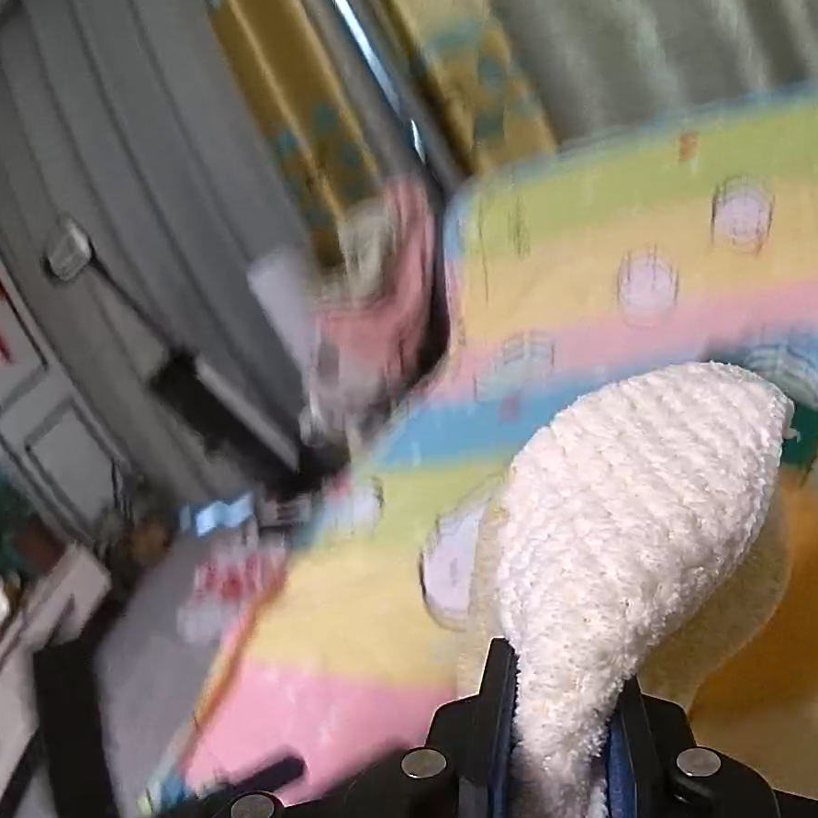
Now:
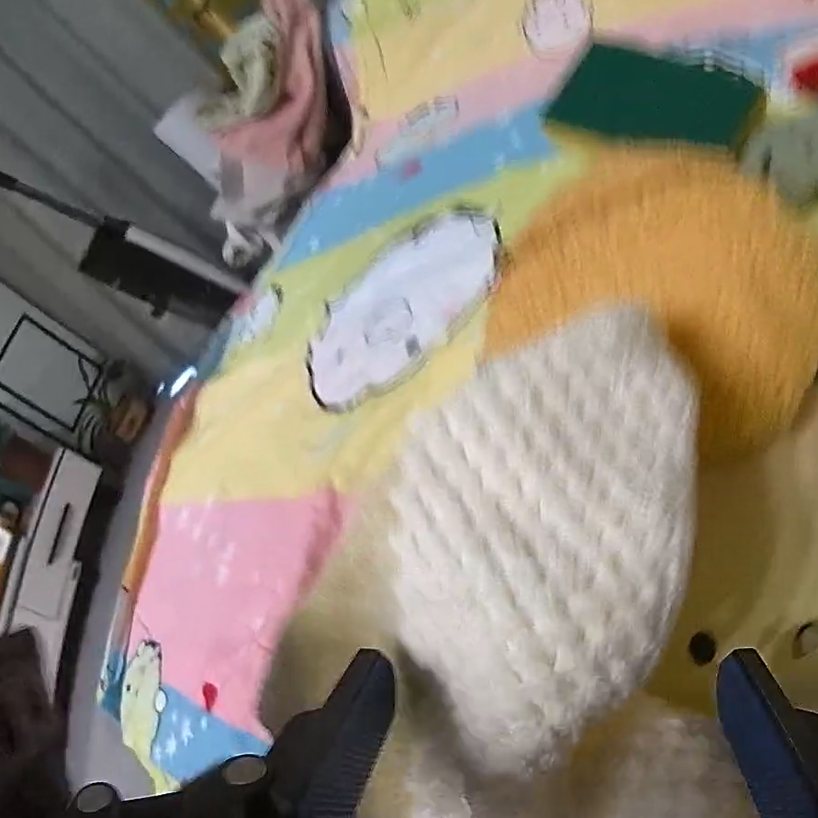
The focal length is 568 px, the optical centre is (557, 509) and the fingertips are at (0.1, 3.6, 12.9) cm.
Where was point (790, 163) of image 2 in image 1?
out of view
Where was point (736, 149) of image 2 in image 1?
[805, 468]
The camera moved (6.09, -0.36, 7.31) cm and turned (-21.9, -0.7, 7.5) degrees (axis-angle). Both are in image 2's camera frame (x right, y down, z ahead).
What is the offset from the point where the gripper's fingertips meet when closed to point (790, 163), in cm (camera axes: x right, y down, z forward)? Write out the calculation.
Match in image 1: out of view, so can't triangulate
Depth by eye ≈ 17.9 cm
Right of the camera ≈ 9.2 cm
Down from the camera ≈ -13.6 cm
From the fingertips = (right, down, depth) - fingertips = (9.2, -13.6, 17.9) - (0.1, 3.6, 12.9) = (9.1, -17.2, 5.0) cm
Between the fingers? no
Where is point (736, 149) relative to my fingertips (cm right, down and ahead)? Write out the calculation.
Match in image 1: (805, 468)
Lens distortion: too large to triangulate
Depth by eye ≈ 19.6 cm
Right of the camera ≈ 7.6 cm
Down from the camera ≈ -15.2 cm
From the fingertips = (right, down, depth) - fingertips = (7.6, -15.2, 19.6) - (0.1, 3.6, 12.9) = (7.5, -18.8, 6.7) cm
Between the fingers? no
